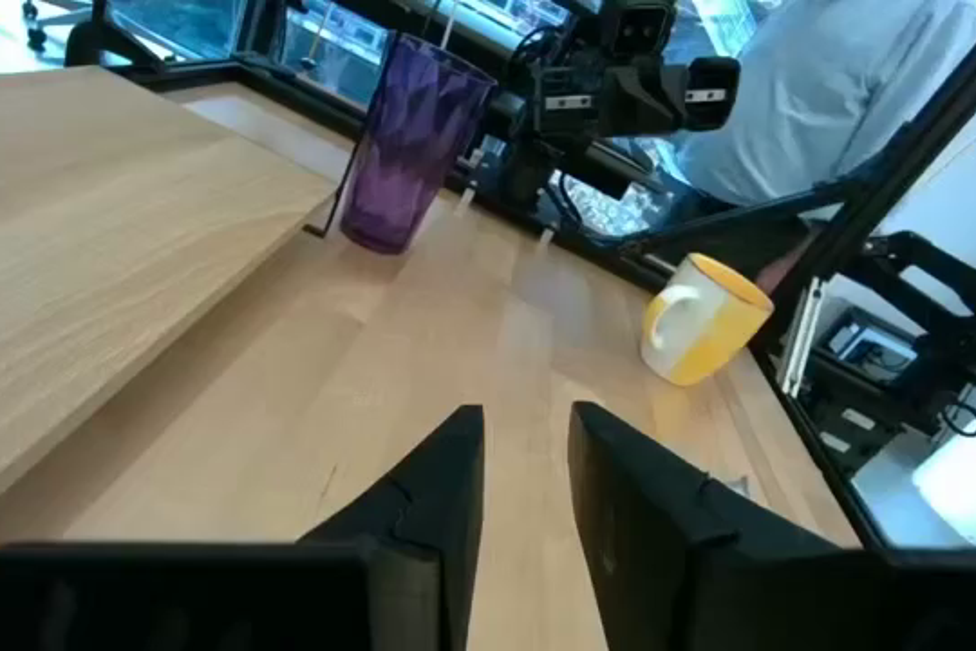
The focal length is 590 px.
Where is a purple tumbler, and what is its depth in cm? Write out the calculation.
Location: (425, 111)
Edge pixels: (370, 246), (447, 53)
Span in the image = sqrt((447 - 370)^2 + (246 - 53)^2) = 208 px
Physical span ≈ 15.9 cm
Depth = focal length * physical span / span in the image = 590 * 15.9 / 208 = 45.1 cm
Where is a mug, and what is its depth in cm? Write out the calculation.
Location: (707, 315)
Edge pixels: (660, 373), (737, 273)
Span in the image = sqrt((737 - 660)^2 + (373 - 273)^2) = 126 px
Physical span ≈ 11.6 cm
Depth = focal length * physical span / span in the image = 590 * 11.6 / 126 = 54.3 cm
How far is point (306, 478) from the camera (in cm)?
26.9
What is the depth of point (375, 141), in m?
0.44
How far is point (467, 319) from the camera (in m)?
0.47
